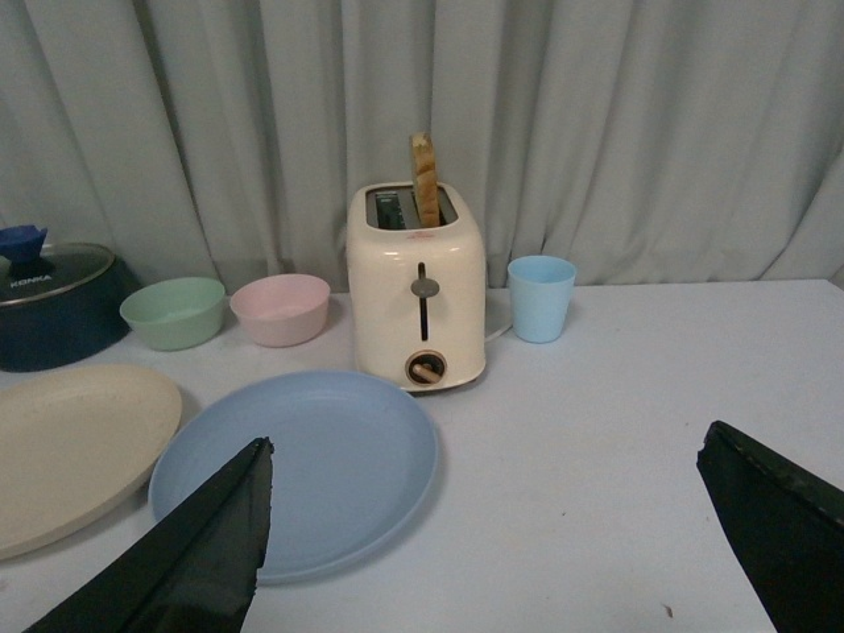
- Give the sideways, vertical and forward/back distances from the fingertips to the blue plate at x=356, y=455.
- Estimate: 2.6 inches to the left, 10.1 inches down and 10.2 inches forward.
